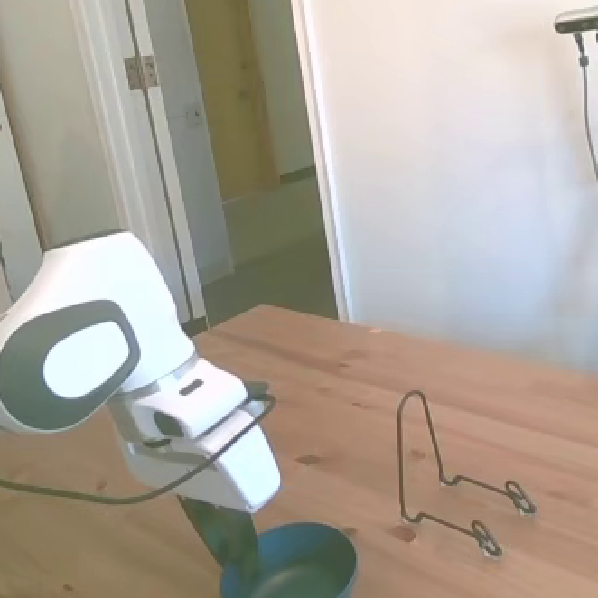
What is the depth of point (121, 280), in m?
0.579
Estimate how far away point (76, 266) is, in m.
0.563
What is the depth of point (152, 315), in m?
0.593
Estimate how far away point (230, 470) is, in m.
0.568
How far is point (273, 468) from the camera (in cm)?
59.3
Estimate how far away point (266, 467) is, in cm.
58.9
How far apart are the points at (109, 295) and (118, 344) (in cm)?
4.3
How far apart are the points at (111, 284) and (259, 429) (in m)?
0.170
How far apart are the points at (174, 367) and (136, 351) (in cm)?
5.0
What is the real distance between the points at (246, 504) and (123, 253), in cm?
22.9
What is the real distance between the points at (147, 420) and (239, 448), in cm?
8.2
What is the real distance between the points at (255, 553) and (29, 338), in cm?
30.5
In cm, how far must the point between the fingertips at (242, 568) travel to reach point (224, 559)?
1.9
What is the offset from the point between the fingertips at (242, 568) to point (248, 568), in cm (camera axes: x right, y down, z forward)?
0.9, -1.0, -2.1
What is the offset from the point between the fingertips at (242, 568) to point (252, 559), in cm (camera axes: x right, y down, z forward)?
1.1, -1.7, -1.8
